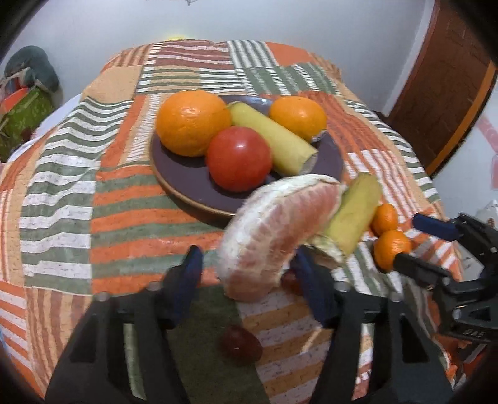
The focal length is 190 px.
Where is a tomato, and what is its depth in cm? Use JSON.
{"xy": [237, 156], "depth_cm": 12.1}
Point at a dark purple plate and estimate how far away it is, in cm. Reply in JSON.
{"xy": [185, 177], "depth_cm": 14.2}
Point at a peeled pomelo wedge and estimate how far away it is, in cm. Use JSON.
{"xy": [289, 209], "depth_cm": 9.9}
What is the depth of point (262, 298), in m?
0.112
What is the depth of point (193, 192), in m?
0.129
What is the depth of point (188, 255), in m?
0.102
